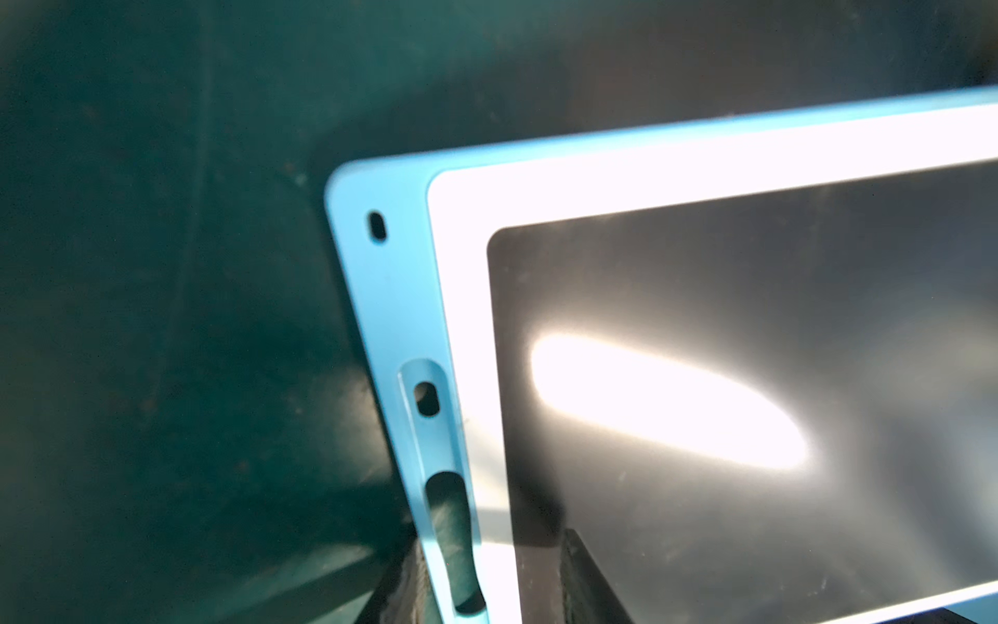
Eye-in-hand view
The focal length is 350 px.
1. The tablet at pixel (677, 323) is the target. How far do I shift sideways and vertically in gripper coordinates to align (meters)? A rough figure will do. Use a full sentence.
Aligning the claw with the tablet at pixel (677, 323) in the gripper's frame takes 0.04 meters right and 0.06 meters up.
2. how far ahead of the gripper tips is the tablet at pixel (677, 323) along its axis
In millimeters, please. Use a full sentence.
Ignoring sideways offset, the tablet at pixel (677, 323) is ahead of the fingertips along the gripper's axis by 6 millimeters.
